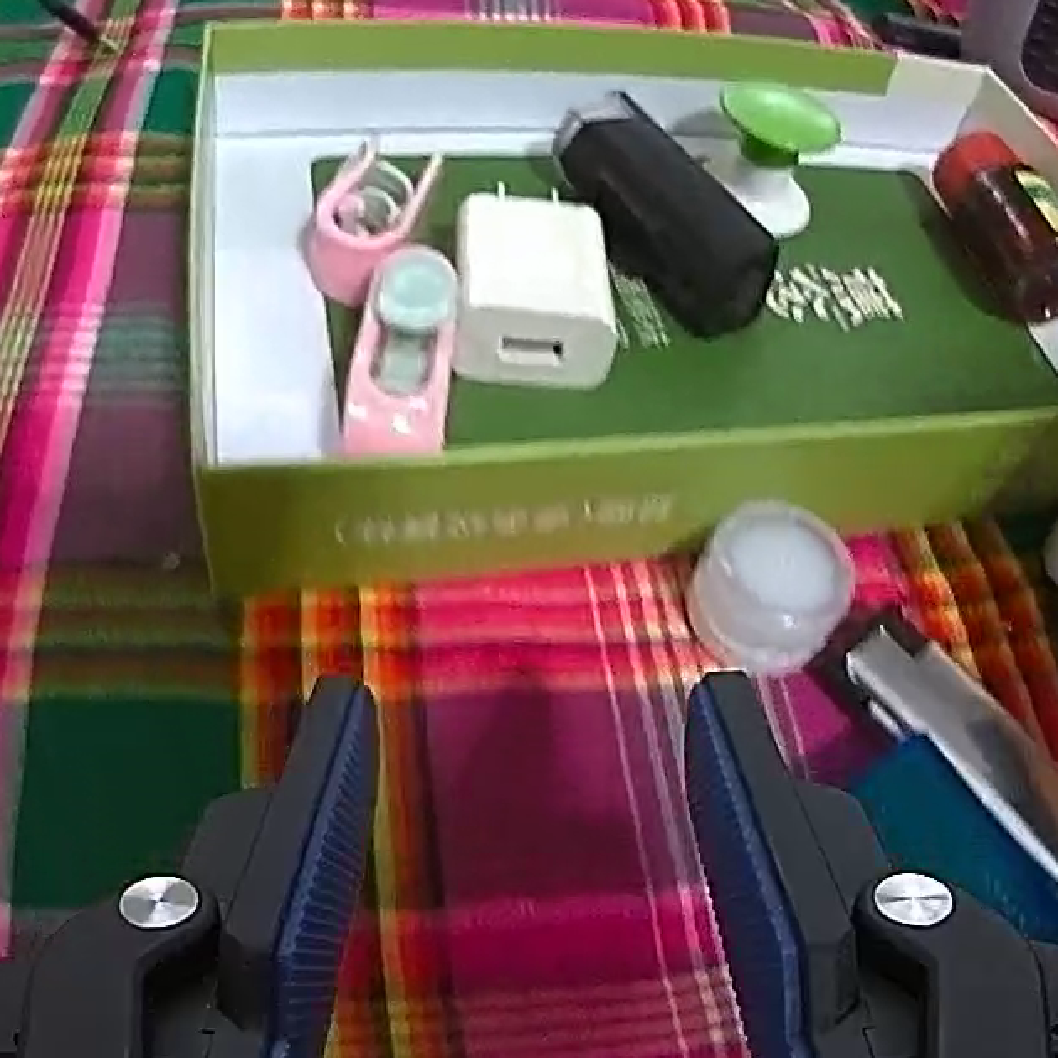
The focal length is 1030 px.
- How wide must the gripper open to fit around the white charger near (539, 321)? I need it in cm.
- About 3.1 centimetres, judging by the image.
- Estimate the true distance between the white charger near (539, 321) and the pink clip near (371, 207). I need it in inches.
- Approximately 2.2 inches.
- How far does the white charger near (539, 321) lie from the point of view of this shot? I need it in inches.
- 8.0 inches or so.
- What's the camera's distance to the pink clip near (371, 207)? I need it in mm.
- I'd estimate 231 millimetres.
